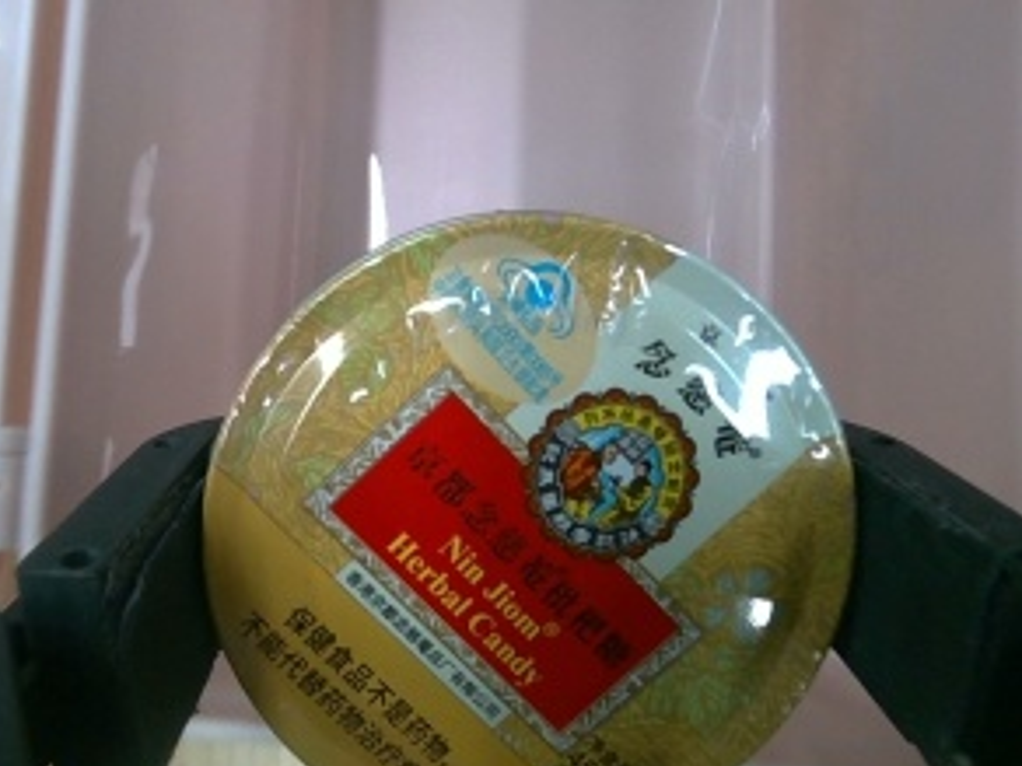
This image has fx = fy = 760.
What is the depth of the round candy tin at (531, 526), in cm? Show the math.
Physical size ≈ 6.0 cm
Opposite edges: (208, 526), (852, 526)
Size in the image = 852 − 208 = 644 px
Depth = focal length × physical size / size in the image = 760 × 6.0 / 644 = 7.1 cm
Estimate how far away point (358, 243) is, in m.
0.240
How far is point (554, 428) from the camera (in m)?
0.068
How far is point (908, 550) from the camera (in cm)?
7.0
